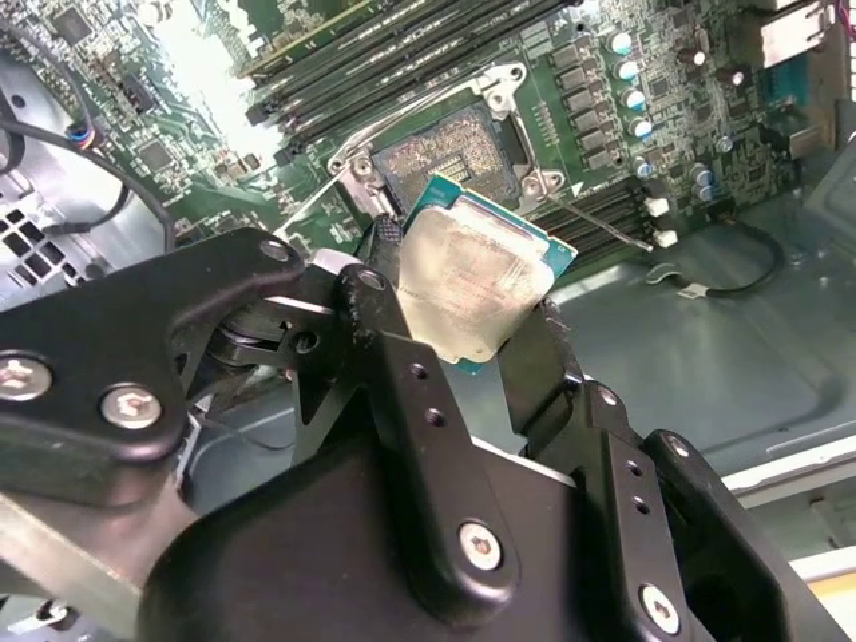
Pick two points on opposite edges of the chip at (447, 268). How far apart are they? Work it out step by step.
Physical size ~ 4.1 cm
Edge pixels: (400, 241), (527, 314)
Size in the image = sqrt((527 - 400)**2 + (314 - 241)**2) = 146 px
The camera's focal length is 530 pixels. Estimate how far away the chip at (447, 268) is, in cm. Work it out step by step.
Distance = focal length * physical size / size in the image = 530 * 4.1 / 146 = 14.9 cm
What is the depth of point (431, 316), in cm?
15.1
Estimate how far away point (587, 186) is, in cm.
27.0
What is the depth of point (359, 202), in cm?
26.8
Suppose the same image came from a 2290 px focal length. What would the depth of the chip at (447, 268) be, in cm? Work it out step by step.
Distance = focal length * physical size / size in the image = 2290 * 4.1 / 146 = 64.3 cm
